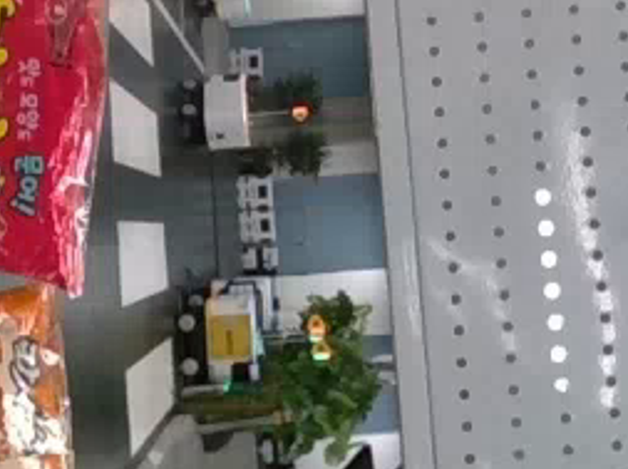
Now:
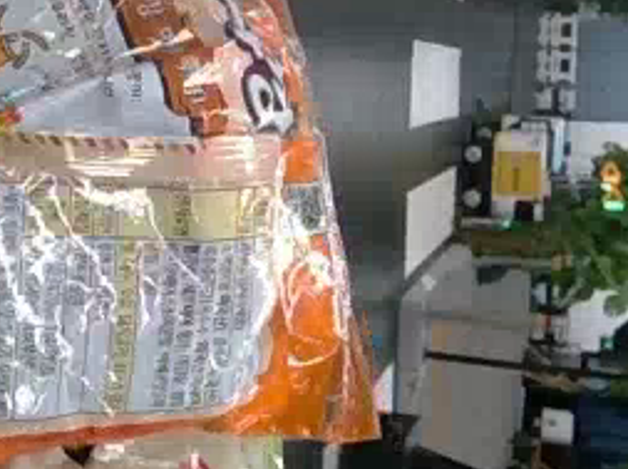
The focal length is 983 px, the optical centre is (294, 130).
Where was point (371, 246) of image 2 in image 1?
[92, 431]
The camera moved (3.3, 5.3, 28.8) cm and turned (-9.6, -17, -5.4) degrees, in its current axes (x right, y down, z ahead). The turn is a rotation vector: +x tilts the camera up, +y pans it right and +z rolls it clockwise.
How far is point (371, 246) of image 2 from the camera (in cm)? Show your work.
Match in image 1: (92, 431)
Lens distortion: small
Corrected for the turn = (92, 431) rotated by (9.6, 17, 5.4) degrees = (370, 248)
Shift in y = 248 − 246 = 2 px, too small to triangulate
Depth by eye ≈ 490.1 cm
